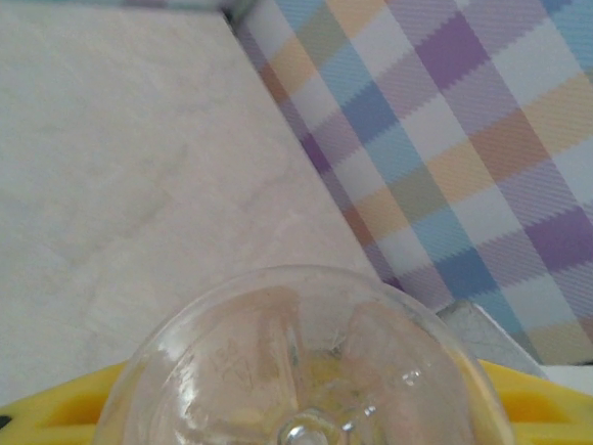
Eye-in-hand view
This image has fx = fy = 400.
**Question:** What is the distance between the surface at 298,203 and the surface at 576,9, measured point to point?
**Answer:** 48.3 cm

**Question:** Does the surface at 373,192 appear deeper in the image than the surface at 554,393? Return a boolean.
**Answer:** True

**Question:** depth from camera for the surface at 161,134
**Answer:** 57.4 cm

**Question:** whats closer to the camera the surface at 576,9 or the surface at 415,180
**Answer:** The surface at 576,9

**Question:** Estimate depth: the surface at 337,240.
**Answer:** 73.7 cm

